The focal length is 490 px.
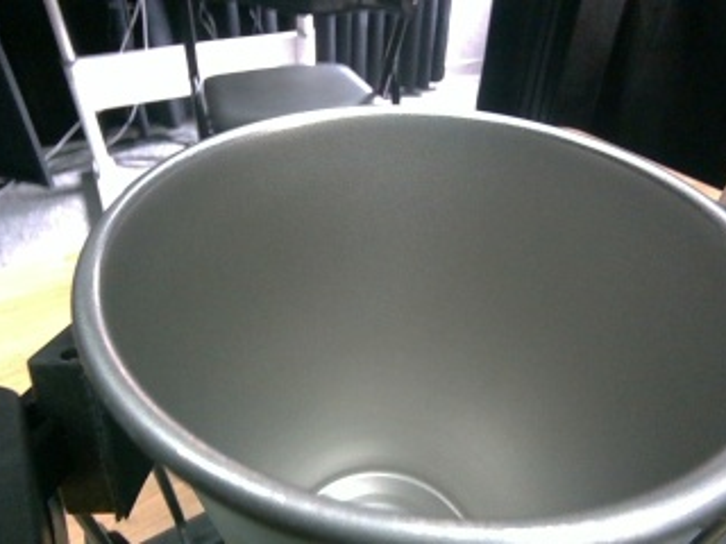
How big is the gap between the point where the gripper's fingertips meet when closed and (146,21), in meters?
1.865

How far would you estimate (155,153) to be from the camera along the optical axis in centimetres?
178.9

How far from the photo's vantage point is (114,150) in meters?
1.800

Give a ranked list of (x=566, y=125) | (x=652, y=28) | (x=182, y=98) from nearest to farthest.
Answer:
(x=652, y=28)
(x=566, y=125)
(x=182, y=98)

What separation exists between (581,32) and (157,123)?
1501 mm

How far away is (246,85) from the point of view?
3.663 ft

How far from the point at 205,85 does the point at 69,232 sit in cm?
66.3

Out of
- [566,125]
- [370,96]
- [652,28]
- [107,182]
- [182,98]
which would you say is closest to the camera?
[370,96]

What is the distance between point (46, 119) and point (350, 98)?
50.36 inches

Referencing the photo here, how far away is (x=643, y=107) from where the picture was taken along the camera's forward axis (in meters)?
1.297

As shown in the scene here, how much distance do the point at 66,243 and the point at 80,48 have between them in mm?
694

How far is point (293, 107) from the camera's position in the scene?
1002mm

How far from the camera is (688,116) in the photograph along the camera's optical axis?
1200 millimetres

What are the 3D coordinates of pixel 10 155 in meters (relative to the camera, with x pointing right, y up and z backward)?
(-0.992, 0.329, -1.347)

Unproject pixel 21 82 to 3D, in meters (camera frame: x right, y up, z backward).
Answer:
(-1.154, 0.641, -1.620)

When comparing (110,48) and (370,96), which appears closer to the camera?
(370,96)

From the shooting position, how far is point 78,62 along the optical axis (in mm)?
1391

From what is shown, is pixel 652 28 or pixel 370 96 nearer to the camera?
pixel 370 96

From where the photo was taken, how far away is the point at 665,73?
1.223 m

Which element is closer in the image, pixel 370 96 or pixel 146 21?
pixel 370 96

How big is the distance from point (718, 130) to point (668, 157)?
5.34 inches

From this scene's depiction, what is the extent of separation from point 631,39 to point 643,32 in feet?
0.109

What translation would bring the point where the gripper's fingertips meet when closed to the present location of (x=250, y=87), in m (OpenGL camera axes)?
(-0.259, 0.423, -0.985)

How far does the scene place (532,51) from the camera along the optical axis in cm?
127.4

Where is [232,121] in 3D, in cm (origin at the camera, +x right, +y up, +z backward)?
(-25.5, 29.5, -95.4)

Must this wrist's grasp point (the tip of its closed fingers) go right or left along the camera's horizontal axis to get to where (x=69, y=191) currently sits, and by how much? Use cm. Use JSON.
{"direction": "left", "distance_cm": 98.3}
